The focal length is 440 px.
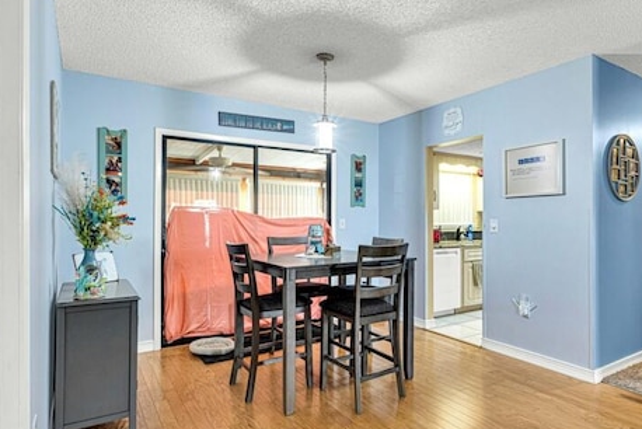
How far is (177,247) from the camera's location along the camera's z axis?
4.33 meters

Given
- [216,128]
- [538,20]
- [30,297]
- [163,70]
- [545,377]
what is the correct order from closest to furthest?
[30,297], [538,20], [545,377], [163,70], [216,128]

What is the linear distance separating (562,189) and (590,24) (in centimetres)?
124

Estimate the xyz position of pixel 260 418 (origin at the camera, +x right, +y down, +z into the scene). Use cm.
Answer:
(-35, 122, 271)

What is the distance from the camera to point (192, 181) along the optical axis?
14.9 feet

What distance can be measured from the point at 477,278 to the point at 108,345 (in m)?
4.57

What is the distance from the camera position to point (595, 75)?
10.2 feet

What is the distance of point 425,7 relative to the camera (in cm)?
255

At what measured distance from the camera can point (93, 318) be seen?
2.37m

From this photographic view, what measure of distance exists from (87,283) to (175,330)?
6.44ft

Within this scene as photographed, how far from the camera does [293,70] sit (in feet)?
12.3

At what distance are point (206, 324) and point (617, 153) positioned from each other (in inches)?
154

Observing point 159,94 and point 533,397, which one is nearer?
point 533,397

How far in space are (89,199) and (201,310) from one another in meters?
2.09

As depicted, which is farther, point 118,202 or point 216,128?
point 216,128

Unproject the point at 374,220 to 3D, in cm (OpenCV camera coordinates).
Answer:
(70, 8, 552)

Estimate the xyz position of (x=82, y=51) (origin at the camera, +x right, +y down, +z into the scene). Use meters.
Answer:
(-1.75, -1.22, 3.50)

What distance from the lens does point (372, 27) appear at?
2864 mm

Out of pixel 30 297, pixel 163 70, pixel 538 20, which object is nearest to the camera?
pixel 30 297

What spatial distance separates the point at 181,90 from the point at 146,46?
1.03m

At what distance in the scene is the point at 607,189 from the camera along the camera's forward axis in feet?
10.5

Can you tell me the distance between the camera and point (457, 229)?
6.52 meters

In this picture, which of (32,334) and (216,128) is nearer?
(32,334)
